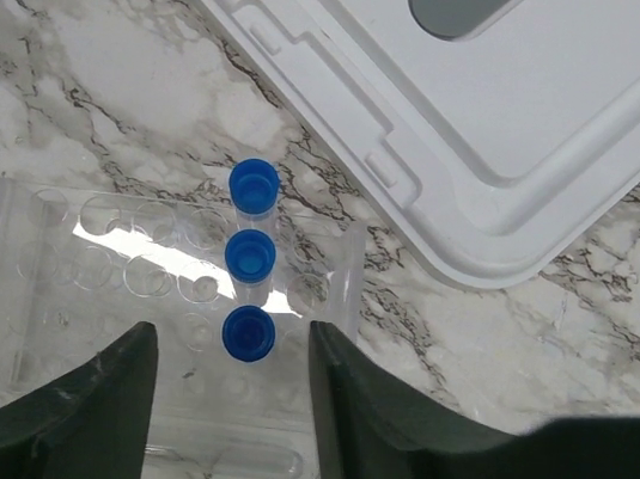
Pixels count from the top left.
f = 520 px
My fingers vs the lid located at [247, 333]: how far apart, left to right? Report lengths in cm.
0.4 cm to the right
